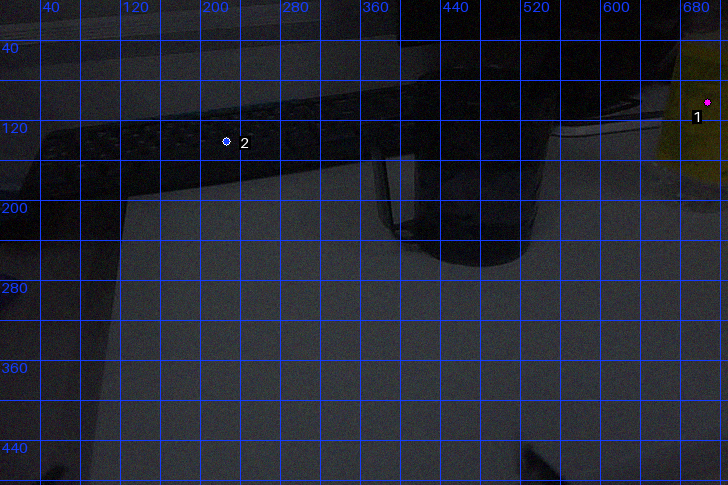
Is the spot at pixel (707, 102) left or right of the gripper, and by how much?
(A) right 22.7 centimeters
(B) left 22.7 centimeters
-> A
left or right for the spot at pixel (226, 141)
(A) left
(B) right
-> A
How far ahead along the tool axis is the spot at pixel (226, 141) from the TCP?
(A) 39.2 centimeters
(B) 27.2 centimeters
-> A
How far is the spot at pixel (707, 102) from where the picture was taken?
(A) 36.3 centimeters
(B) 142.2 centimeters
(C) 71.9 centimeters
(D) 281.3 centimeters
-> A
